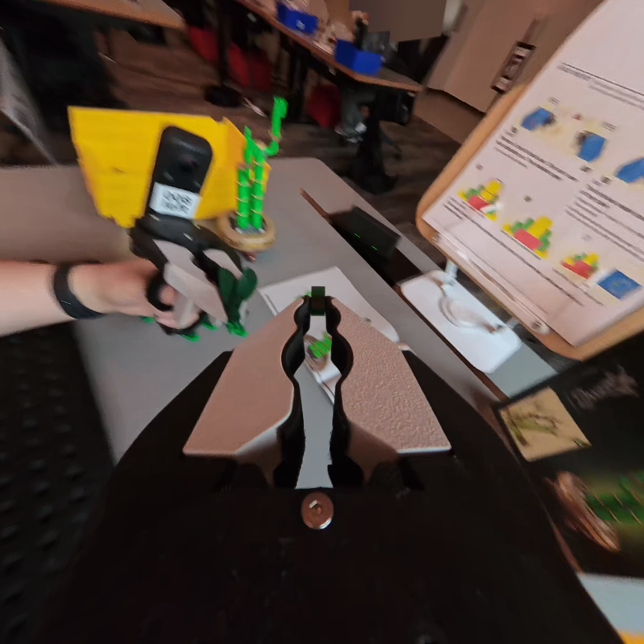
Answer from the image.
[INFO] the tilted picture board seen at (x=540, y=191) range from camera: 367 mm.
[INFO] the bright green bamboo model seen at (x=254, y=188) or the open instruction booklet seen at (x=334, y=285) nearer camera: The bright green bamboo model.
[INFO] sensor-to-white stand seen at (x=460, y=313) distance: 551 mm.
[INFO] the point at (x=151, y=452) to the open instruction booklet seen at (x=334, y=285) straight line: 475 mm.
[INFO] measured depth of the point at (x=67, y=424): 274 mm.
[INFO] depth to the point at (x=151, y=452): 64 mm.
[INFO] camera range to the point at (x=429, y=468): 61 mm.
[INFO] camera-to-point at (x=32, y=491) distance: 239 mm.
